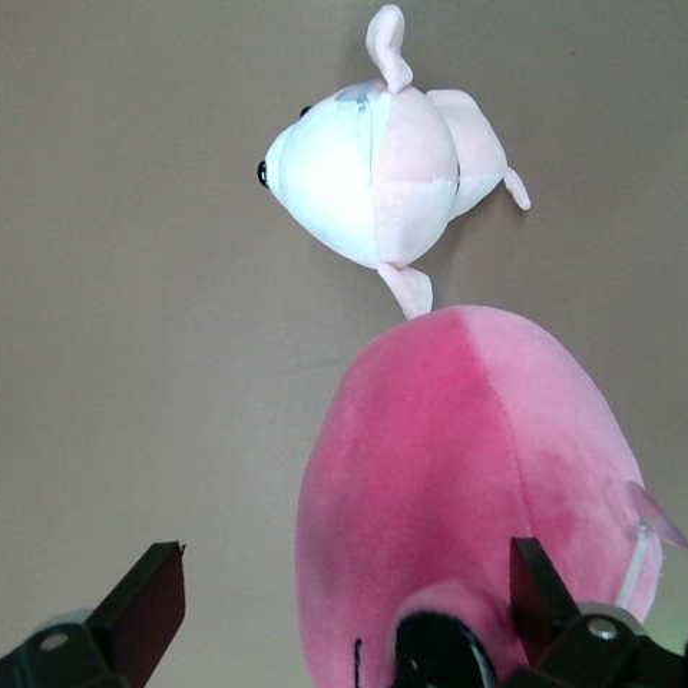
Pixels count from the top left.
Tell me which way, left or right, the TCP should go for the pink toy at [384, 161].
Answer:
Right
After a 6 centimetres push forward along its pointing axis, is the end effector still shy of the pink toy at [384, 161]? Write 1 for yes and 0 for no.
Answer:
1
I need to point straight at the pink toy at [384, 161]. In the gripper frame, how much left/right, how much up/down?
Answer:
Right by 1.3 centimetres, up by 14.0 centimetres
